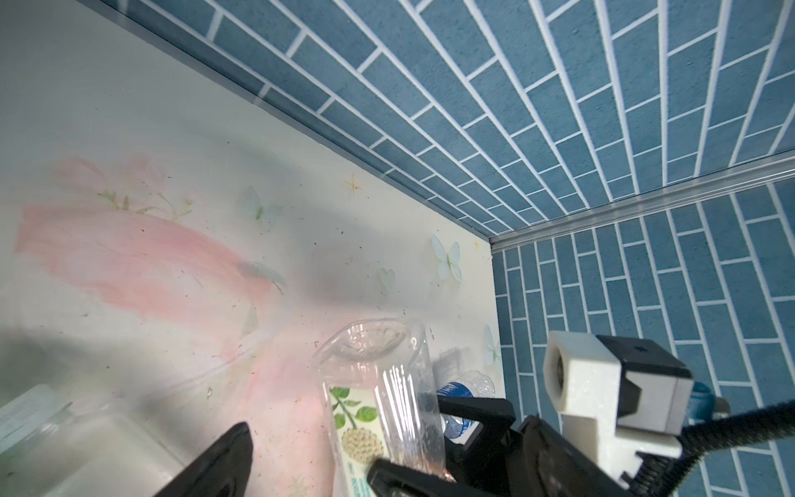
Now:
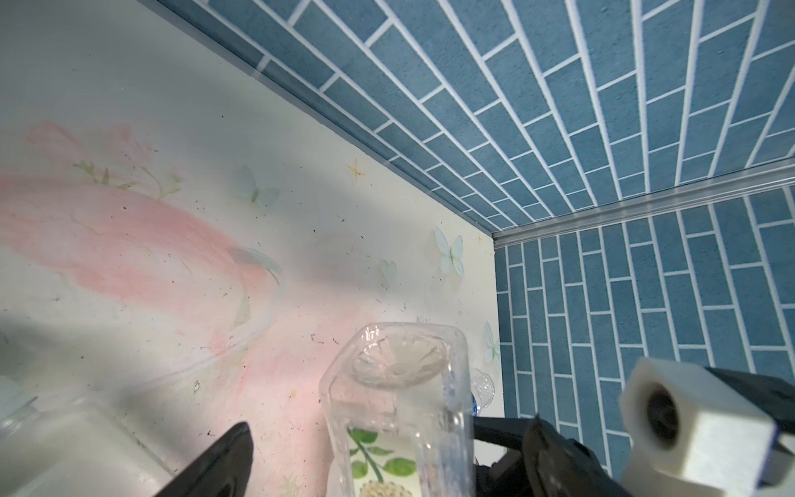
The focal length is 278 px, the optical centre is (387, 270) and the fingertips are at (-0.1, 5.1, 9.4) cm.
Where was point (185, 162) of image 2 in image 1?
[196, 187]
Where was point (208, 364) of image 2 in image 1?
[219, 371]
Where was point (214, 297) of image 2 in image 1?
[223, 309]
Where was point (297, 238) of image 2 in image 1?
[299, 251]
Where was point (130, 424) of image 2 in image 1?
[151, 427]
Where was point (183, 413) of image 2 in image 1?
[197, 417]
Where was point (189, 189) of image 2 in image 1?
[199, 210]
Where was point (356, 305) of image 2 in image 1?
[357, 312]
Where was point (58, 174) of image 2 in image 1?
[85, 203]
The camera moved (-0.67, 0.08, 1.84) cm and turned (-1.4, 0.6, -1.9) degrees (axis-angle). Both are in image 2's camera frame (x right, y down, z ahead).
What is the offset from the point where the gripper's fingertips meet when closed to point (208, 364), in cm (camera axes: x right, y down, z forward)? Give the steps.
In image 1: (219, 371)
Lens distortion: small
With the camera's turn undone = (219, 371) rotated by (1.4, -0.6, 1.9) degrees = (213, 358)
Disparity in y = 358 − 364 = -6 px, too small to triangulate
Depth by eye ≈ 22.9 cm
Right of the camera ≈ -14.7 cm
Down from the camera ≈ 7.1 cm
Offset = (right, down, depth) − fingertips = (-14.7, 7.1, 22.9) − (-0.1, 5.1, 9.4) = (-14.6, 2.0, 13.5) cm
Between the fingers? no
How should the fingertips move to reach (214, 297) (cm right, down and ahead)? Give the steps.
In image 1: (223, 309)
Lens distortion: small
With the camera's turn undone = (223, 309) rotated by (1.4, -0.6, 1.9) degrees = (218, 297)
Disparity in x = 218 − 214 = 4 px, too small to triangulate
Depth by eye ≈ 23.9 cm
Right of the camera ≈ -14.8 cm
Down from the camera ≈ 2.0 cm
Offset = (right, down, depth) − fingertips = (-14.8, 2.0, 23.9) − (-0.1, 5.1, 9.4) = (-14.7, -3.1, 14.5) cm
Between the fingers? no
